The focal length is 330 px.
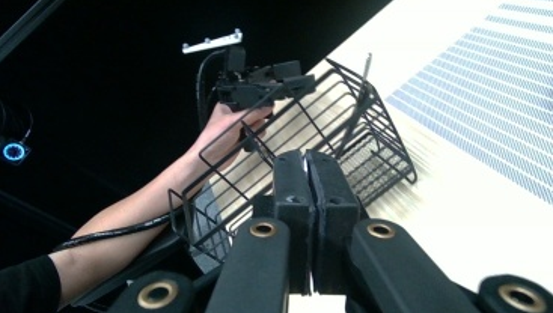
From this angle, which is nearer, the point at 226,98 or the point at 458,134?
the point at 458,134

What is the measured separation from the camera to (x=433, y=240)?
0.301m

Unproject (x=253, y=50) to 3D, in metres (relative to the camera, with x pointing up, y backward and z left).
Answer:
(0.390, -1.194, 0.083)

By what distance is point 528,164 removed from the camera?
29.4 centimetres

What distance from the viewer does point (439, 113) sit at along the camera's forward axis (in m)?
0.382

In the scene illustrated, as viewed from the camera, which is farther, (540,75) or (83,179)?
(83,179)

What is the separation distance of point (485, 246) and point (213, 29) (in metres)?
1.045

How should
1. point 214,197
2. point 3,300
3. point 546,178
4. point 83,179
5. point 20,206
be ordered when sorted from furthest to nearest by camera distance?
point 83,179 → point 20,206 → point 214,197 → point 3,300 → point 546,178

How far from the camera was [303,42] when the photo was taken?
124.0cm

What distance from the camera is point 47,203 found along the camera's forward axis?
3.733ft

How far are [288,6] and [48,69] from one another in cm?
81.2

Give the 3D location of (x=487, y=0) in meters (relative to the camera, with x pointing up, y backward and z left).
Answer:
(0.216, -0.452, -0.291)

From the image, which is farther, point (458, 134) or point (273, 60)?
point (273, 60)

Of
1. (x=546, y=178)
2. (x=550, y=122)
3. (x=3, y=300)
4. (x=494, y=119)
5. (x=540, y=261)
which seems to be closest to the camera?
(x=540, y=261)

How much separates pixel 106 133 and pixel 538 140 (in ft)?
4.110

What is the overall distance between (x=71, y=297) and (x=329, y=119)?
1.440 ft

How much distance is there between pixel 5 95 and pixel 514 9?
1.301 meters

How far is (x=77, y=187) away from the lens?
123.4 centimetres

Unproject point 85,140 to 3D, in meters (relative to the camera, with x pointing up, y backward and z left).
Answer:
(0.059, -1.187, 0.706)

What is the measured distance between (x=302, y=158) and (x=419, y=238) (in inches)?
9.58

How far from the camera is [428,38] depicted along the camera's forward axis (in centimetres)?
47.2

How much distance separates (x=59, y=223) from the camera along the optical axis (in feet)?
3.736

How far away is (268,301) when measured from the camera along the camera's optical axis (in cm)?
5.2
